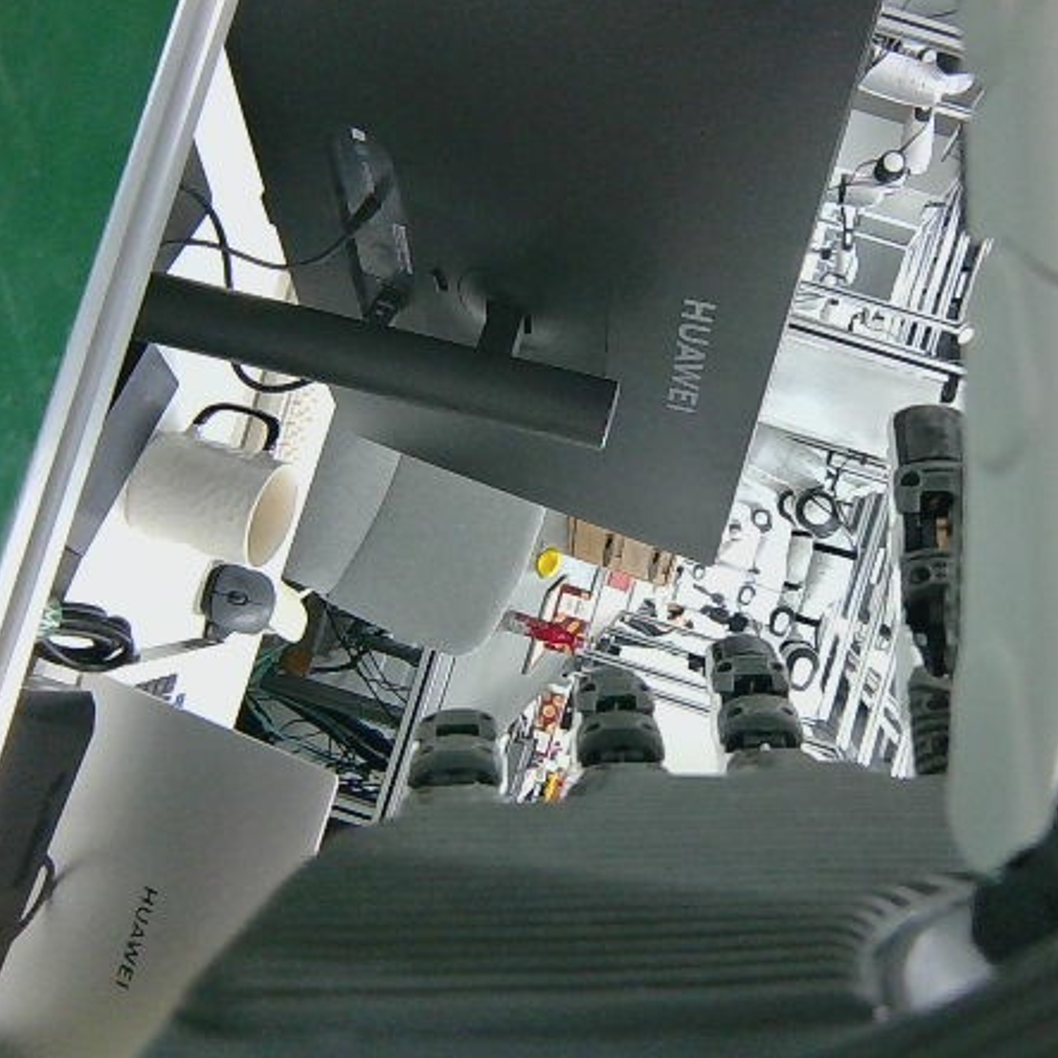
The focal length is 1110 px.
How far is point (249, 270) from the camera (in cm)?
83.5
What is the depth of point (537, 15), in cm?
48.7
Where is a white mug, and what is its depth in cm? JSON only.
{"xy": [222, 499], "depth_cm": 78.6}
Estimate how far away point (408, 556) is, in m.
1.709
